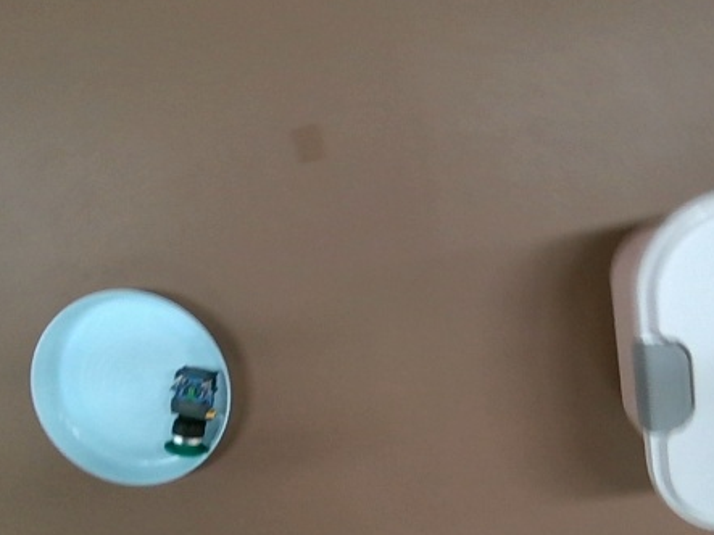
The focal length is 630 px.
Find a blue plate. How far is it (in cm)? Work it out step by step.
Position in the image: (108, 358)
Opposite edges: (31, 386), (229, 386)
Apparent size = 229 - 31 = 198 px
Physical size ≈ 18.4 cm
Depth = focal length * physical size / apparent size = 630 * 18.4 / 198 = 58.5 cm
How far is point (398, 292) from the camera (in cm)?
56.5
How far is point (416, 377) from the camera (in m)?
0.581
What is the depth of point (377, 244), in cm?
55.6
